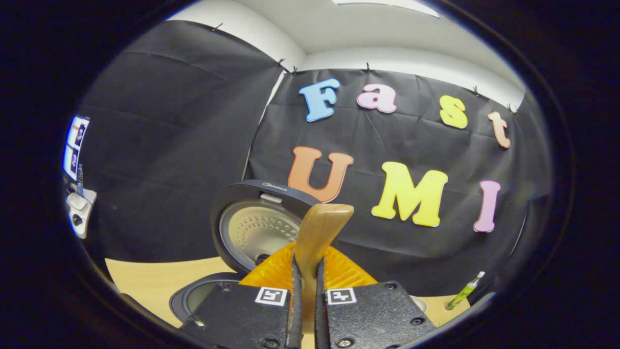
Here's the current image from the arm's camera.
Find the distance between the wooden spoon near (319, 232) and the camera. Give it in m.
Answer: About 0.096m.
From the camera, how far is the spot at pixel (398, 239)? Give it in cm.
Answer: About 59.4cm.
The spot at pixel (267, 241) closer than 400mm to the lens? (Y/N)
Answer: Y.
